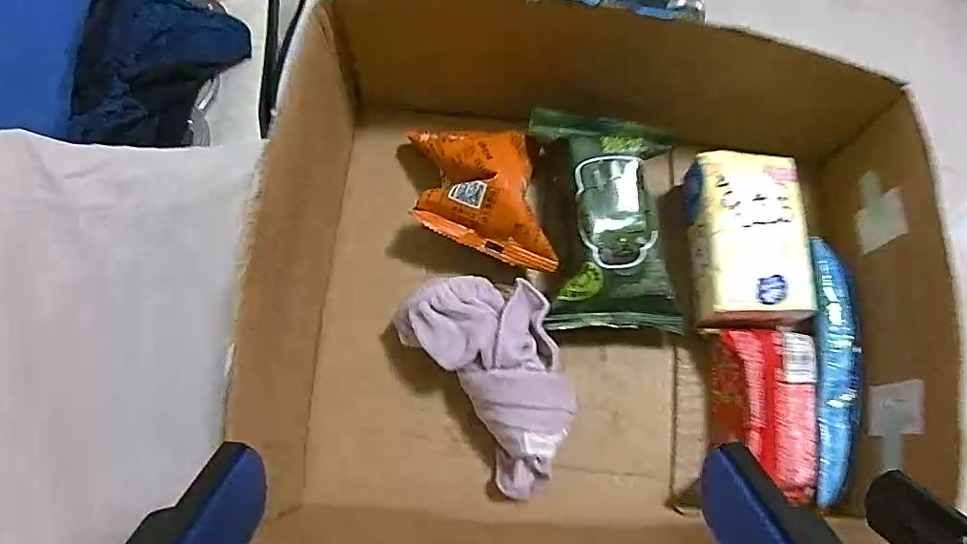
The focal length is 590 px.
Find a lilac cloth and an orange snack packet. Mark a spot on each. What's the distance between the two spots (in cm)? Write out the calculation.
Lilac cloth: at (488, 337), depth ≈ 27.5 cm
Orange snack packet: at (478, 207), depth ≈ 29.0 cm
Gap in the image plane ≈ 6.3 cm
Depth gap = 29.0 − 27.5 = 1.5 cm
Distance = √(gap in the image plane² + depth gap²) = √(6.3² + 1.5²) = 6.5 cm
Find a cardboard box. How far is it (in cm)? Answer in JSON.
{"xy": [372, 444], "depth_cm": 30.0}
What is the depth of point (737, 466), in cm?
10.2
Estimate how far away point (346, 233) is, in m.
0.333
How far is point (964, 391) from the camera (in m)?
0.213
